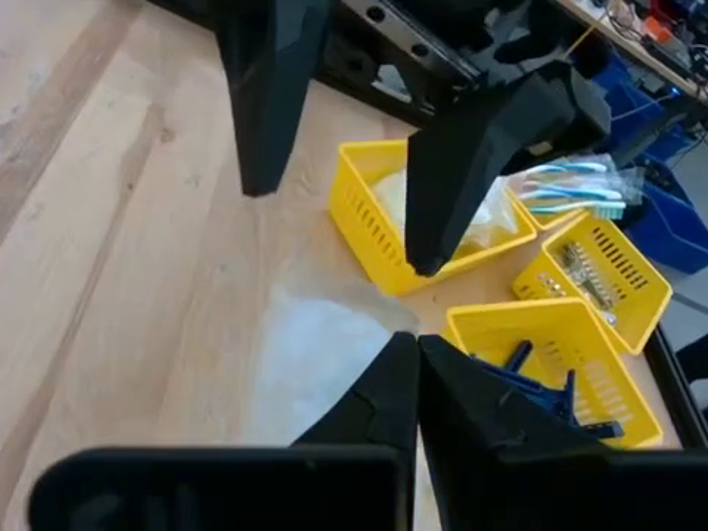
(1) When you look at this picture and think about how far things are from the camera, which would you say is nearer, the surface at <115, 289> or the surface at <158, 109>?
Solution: the surface at <115, 289>
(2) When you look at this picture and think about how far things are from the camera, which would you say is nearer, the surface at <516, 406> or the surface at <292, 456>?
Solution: the surface at <292, 456>
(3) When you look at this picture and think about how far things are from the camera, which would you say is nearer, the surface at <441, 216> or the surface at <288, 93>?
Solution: the surface at <288, 93>
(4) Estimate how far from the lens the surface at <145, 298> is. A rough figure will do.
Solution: 10 in
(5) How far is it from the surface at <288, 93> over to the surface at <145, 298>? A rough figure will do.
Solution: 7 in
